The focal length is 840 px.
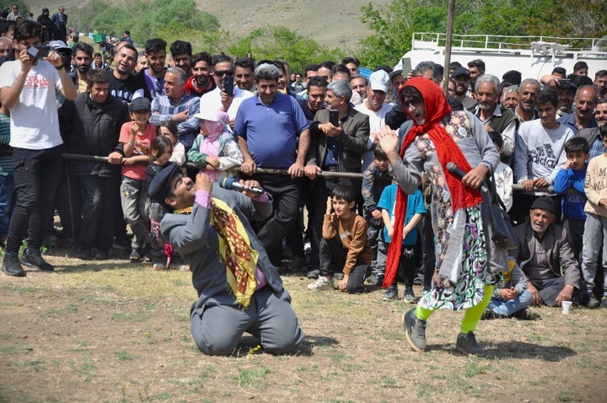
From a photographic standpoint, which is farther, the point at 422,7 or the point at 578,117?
the point at 422,7

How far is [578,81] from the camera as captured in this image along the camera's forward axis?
1182 centimetres

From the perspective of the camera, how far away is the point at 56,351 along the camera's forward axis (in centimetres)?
636

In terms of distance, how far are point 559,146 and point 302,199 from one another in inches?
115

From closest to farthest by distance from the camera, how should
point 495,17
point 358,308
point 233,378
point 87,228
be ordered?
point 233,378
point 358,308
point 87,228
point 495,17

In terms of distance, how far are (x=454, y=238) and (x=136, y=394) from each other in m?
2.70

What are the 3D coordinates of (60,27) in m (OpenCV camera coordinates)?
(-10.11, -7.24, 35.03)

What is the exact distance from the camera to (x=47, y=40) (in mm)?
32656

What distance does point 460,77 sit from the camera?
34.1 ft

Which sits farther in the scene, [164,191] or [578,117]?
[578,117]

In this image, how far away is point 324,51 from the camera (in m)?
54.0

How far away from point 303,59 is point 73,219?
141 ft

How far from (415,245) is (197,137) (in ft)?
9.23

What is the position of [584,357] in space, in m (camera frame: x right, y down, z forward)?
(2.31, 1.28, 6.92)

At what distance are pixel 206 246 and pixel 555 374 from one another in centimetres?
281

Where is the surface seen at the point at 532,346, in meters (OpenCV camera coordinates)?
(1.96, 1.25, 7.21)

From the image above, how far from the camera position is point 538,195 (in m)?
9.20

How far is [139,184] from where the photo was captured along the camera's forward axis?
32.6 feet

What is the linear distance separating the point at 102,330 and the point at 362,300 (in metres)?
2.90

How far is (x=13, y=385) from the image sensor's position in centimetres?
551

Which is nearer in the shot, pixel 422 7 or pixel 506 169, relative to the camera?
pixel 506 169

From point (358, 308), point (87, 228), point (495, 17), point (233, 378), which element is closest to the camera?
point (233, 378)

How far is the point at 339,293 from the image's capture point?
9.05 metres
